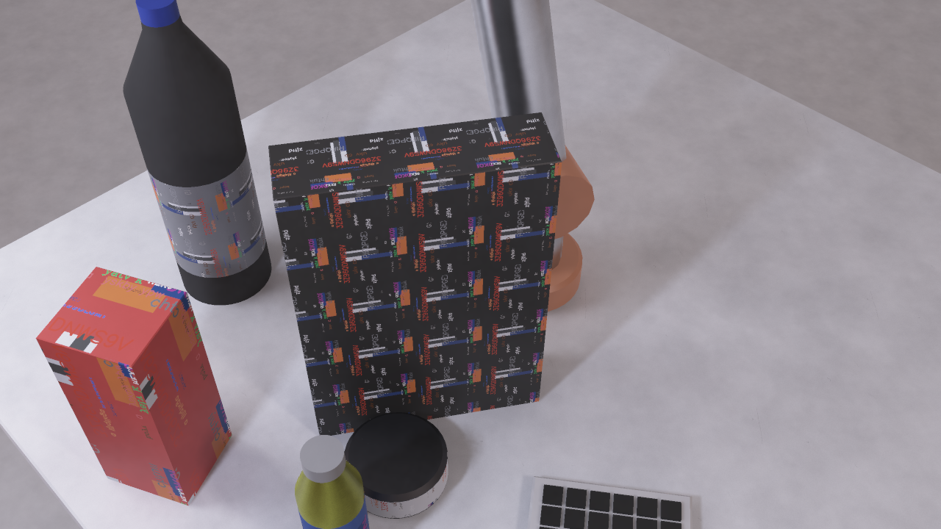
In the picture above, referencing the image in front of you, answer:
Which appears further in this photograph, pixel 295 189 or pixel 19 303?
pixel 19 303

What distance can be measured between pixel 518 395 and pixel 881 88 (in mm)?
2034

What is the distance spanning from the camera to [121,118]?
2412mm

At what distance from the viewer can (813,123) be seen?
44.89 inches

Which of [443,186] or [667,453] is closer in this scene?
[443,186]

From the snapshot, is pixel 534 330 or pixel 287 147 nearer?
pixel 287 147

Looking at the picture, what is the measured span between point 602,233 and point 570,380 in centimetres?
19.6

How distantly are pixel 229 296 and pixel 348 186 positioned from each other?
0.341 m

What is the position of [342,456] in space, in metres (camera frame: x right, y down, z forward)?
(-0.087, 0.130, 0.654)

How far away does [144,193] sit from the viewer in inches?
41.42

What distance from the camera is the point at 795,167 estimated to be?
3.563 feet

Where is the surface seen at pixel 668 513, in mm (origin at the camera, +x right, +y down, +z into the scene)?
(158, 199, 771)

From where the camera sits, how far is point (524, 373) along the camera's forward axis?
830mm

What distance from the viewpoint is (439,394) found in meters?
0.827

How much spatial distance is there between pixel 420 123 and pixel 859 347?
21.28 inches

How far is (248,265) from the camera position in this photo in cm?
92.1

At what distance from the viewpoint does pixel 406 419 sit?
2.658 ft
